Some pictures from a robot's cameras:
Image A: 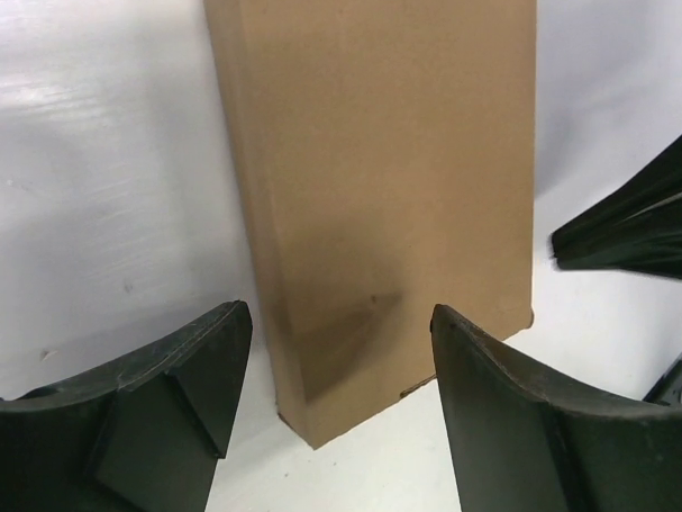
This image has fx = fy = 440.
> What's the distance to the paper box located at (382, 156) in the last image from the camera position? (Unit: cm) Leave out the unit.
15.0
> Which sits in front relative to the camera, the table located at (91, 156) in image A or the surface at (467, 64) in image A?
table located at (91, 156) in image A
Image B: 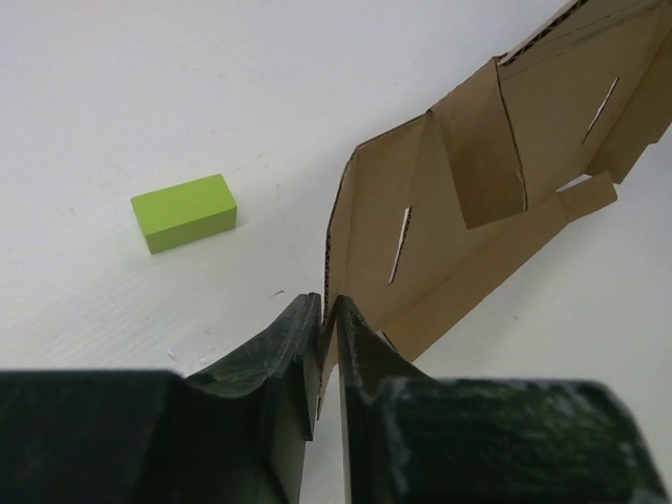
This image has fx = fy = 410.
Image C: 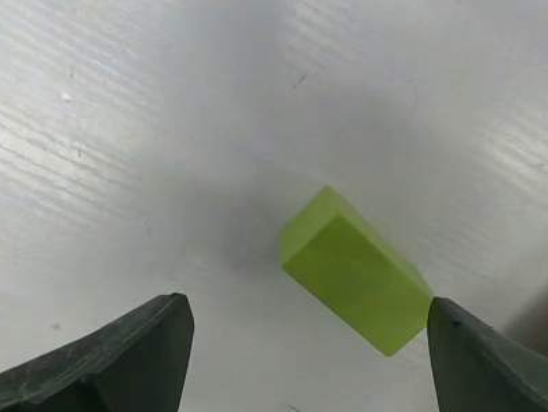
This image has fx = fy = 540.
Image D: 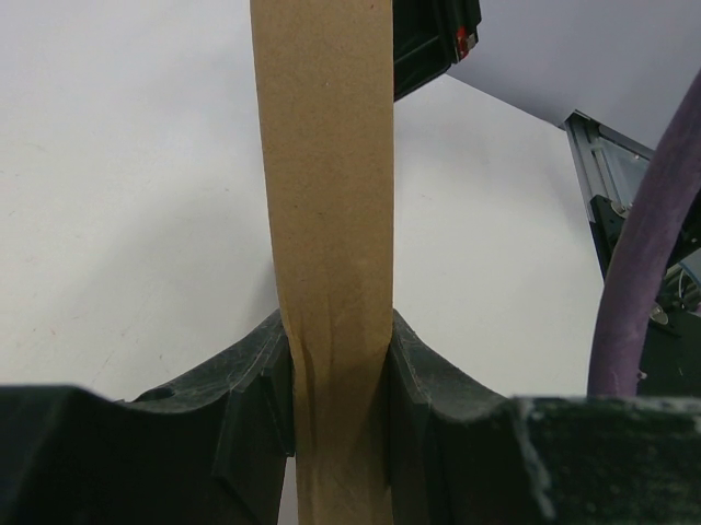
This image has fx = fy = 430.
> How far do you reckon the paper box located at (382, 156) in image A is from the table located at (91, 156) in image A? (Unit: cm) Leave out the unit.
8.9
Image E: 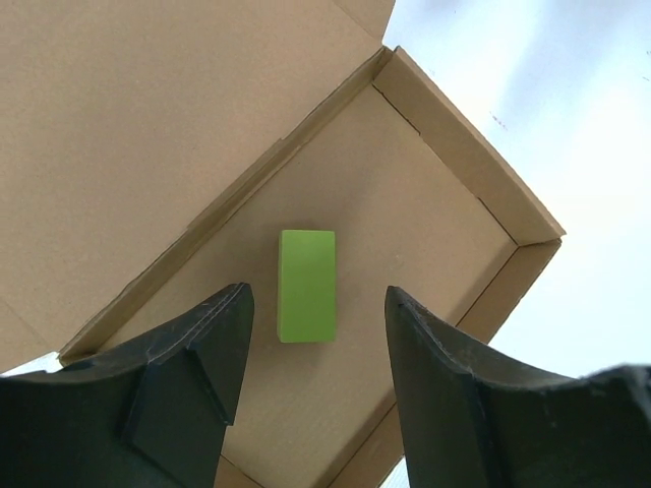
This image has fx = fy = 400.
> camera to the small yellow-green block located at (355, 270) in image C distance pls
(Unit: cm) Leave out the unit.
16.1
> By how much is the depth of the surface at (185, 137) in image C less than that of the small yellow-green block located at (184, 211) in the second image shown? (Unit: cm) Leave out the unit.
5.0
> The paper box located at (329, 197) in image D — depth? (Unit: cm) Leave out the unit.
9.9
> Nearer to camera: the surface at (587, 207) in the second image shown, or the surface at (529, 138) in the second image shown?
surface at (529, 138) in the second image shown
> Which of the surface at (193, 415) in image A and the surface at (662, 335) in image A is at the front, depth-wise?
surface at (193, 415) in image A
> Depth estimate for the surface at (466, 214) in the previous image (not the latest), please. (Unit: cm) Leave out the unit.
43.5
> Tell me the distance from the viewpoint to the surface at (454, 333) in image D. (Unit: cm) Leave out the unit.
33.7
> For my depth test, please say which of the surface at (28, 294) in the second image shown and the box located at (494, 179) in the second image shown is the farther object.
surface at (28, 294) in the second image shown
